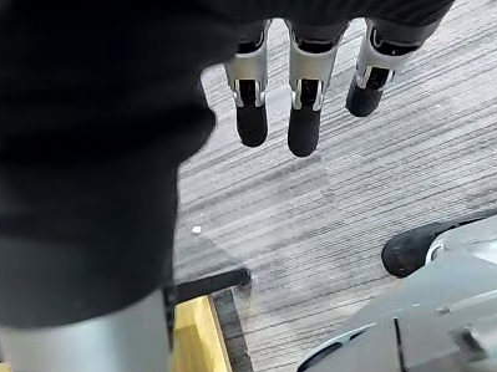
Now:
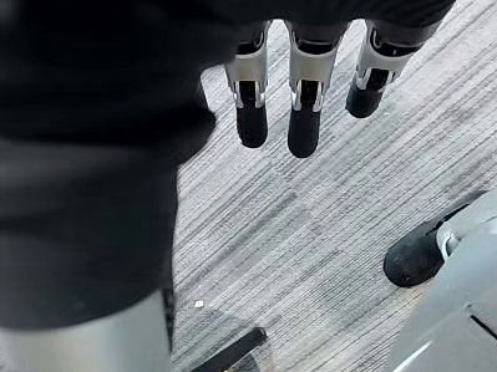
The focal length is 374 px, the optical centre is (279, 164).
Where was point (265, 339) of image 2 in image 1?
[249, 280]
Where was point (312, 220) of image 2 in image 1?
[328, 187]
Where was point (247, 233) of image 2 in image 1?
[261, 179]
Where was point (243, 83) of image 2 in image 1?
on the gripper
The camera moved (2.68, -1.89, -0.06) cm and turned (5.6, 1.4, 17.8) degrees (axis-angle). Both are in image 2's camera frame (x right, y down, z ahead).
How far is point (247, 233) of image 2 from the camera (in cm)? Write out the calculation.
Same point in image 1: (261, 179)
Lens distortion: small
Corrected for the turn = (261, 179) rotated by (-5.6, -1.4, -17.8) degrees = (263, 222)
Parallax in x = 263 - 247 = 16 px
Pixels from centre = 263 - 279 = -16 px
Depth = (focal length × move right - pixels from centre × move ahead) / parallax = (374 × 2.68 - (-16) × (-0.06)) / 16 = (1002.32 - 0.96) / 16 = 1001.36 / 16 = 62.6 cm
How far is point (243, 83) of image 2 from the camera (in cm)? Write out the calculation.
Same point in image 1: it moves with the camera, so can't triangulate
Depth ≈ 15.3 cm
